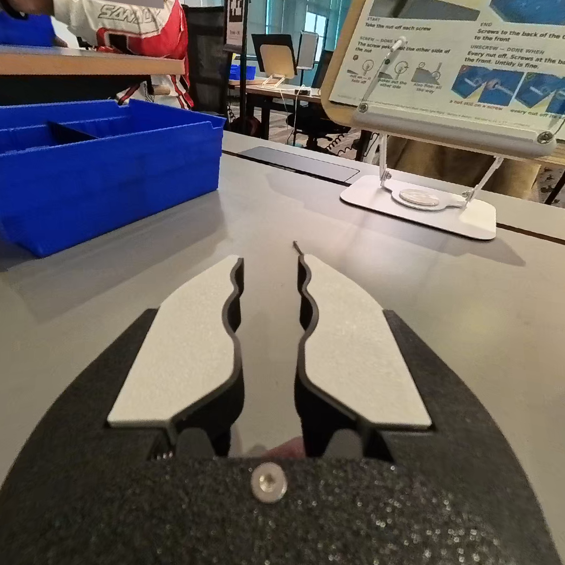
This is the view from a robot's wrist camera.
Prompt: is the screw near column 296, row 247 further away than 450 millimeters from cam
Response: No

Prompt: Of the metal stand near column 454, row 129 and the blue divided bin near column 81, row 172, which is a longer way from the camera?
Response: metal stand

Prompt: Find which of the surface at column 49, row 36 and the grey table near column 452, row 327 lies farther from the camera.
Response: surface at column 49, row 36

